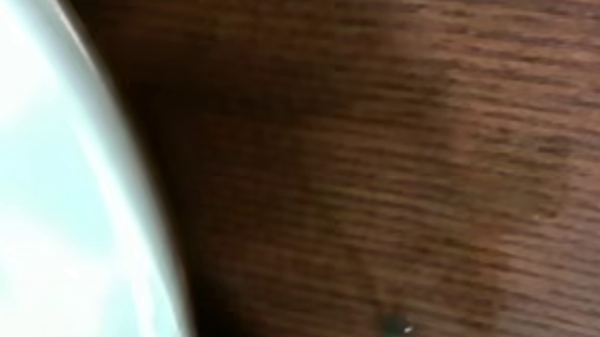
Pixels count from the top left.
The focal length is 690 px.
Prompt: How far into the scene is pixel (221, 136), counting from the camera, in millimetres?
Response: 102

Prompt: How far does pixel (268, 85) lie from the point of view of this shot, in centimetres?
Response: 9.9

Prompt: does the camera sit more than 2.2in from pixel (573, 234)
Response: yes

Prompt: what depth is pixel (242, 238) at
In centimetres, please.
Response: 10.6

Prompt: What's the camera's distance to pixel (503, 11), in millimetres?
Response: 91

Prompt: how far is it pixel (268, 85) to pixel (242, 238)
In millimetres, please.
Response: 24

